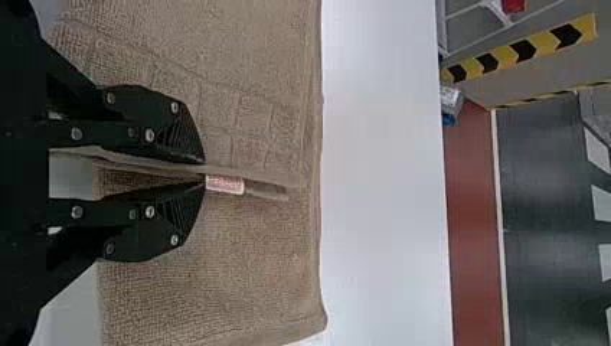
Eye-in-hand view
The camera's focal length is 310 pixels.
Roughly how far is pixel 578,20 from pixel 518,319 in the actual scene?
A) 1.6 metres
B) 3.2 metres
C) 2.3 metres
C
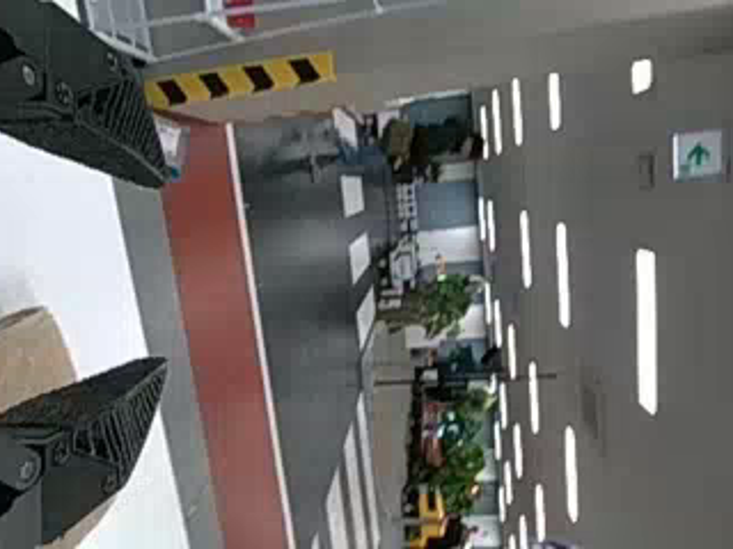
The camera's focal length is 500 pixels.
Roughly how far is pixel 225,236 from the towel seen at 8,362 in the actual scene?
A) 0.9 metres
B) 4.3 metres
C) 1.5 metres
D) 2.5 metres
D
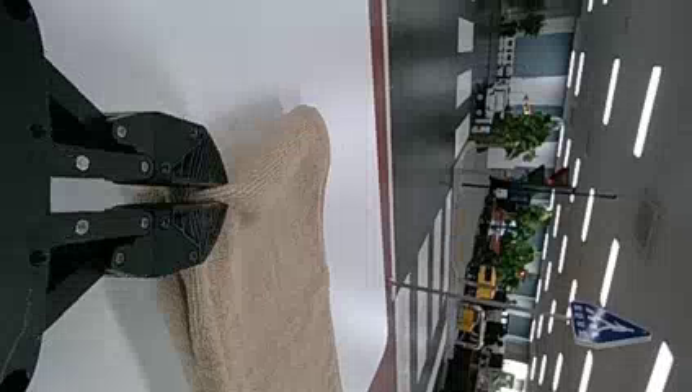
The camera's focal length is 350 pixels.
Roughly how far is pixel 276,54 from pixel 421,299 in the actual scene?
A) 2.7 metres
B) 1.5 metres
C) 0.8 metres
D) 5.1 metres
D
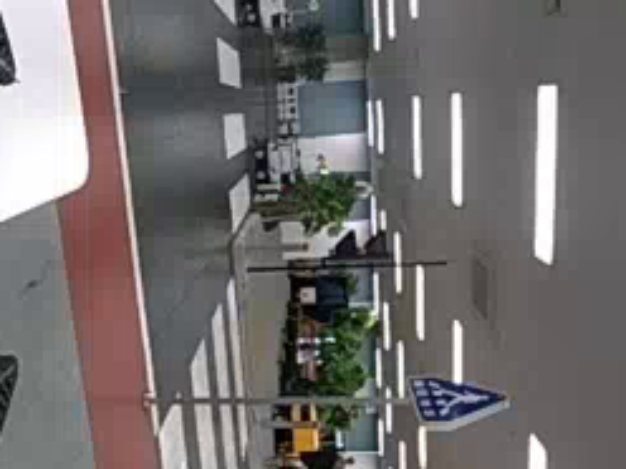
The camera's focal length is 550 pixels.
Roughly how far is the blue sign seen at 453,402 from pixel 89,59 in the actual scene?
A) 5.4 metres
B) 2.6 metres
B
